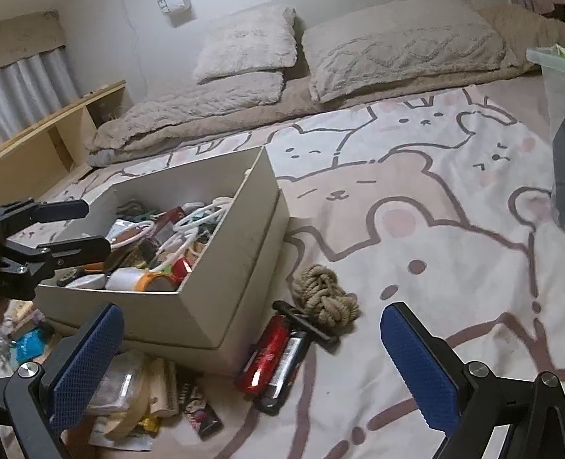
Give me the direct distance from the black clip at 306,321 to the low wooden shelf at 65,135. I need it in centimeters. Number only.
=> 146.9
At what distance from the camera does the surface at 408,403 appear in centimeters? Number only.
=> 18.8
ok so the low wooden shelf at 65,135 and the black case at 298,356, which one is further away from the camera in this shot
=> low wooden shelf
